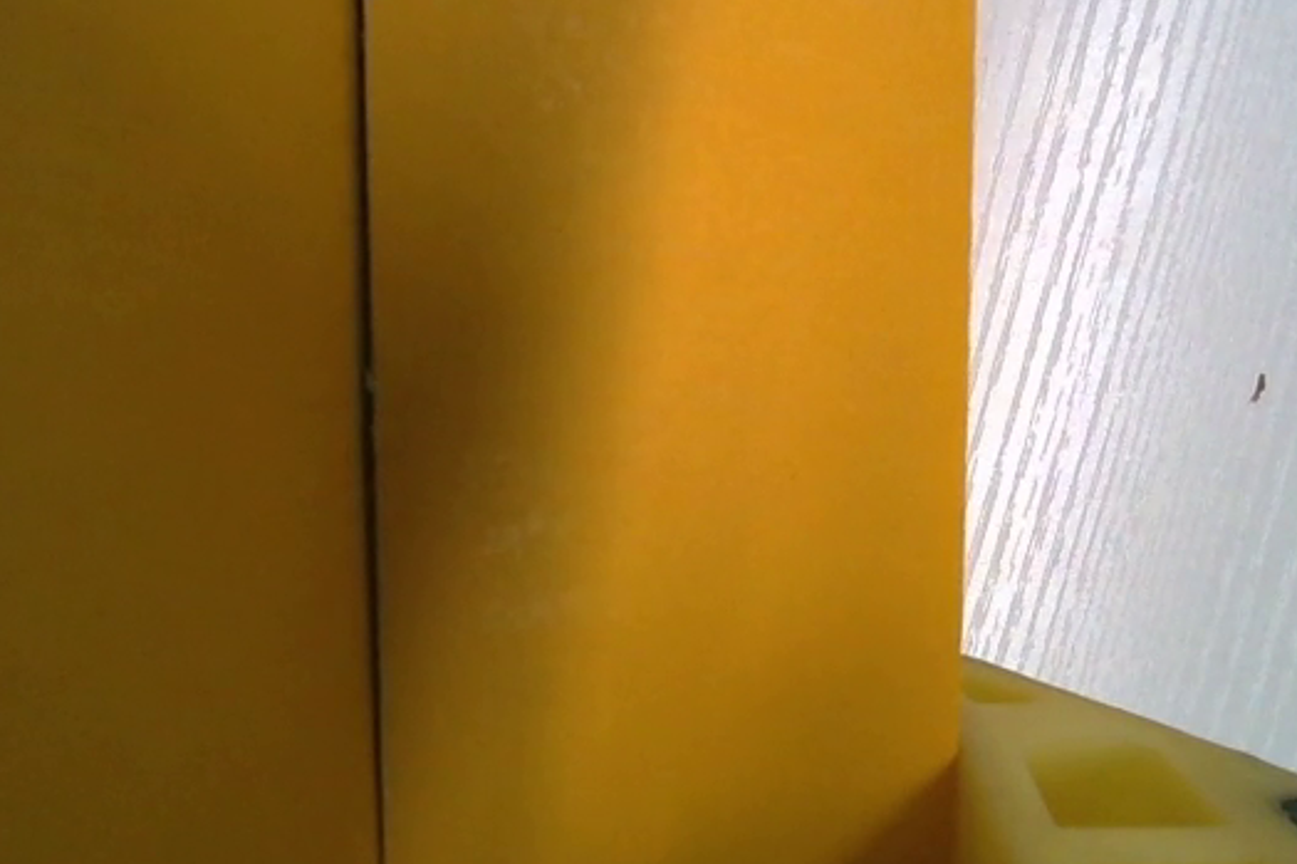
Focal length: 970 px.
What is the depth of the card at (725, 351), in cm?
6.9
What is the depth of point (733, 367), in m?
0.07
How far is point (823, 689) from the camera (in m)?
0.07
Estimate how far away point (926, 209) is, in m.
0.07
